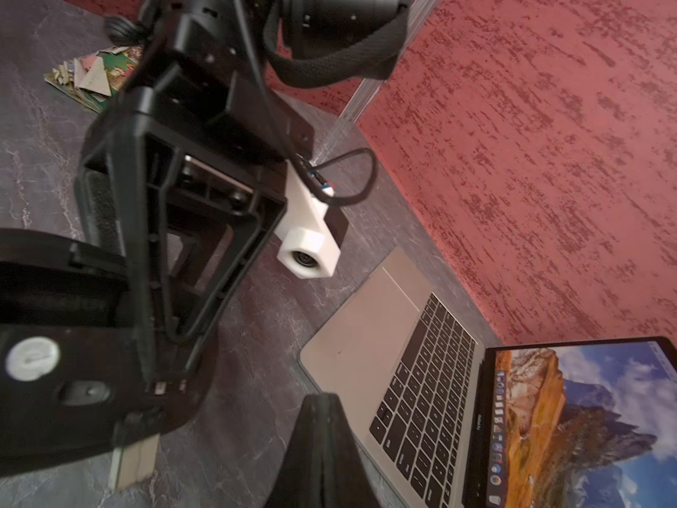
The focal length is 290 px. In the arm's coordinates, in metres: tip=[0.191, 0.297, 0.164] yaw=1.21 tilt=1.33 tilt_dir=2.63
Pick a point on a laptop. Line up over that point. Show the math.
Laptop: pixel (561, 424)
Spot straight below the gripper: (198, 489)
Gap right in the picture ≈ 0.349 m
Gap up in the picture ≈ 0.072 m
Picture right, in the arm's axes = (cos(yaw), sin(yaw)) = (cos(1.21), sin(1.21)) = (0.353, 0.936)
Picture up, in the arm's axes = (-sin(yaw), cos(yaw)) = (-0.936, 0.353)
Move = gap right × picture right + gap up × picture up = 0.349 × (0.353, 0.936) + 0.072 × (-0.936, 0.353) = (0.056, 0.352) m
New position = tip + move = (0.191, 0.297) + (0.056, 0.352) = (0.247, 0.649) m
Distance to move = √(0.056² + 0.352²) = 0.356 m
Lined up before the move (within 0.02 m)? 0.356 ≥ 0.02, so no
